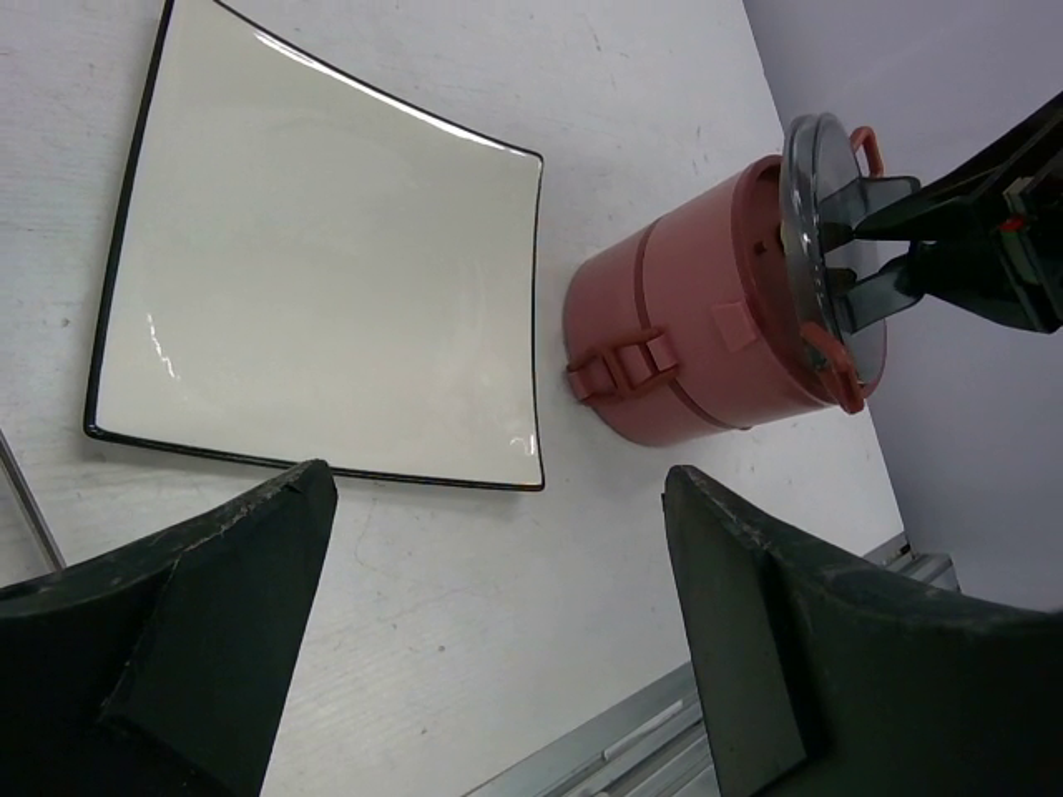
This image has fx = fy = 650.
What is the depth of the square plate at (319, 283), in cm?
33.6
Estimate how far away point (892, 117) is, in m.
0.661
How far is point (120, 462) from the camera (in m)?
0.259
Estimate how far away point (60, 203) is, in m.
0.266
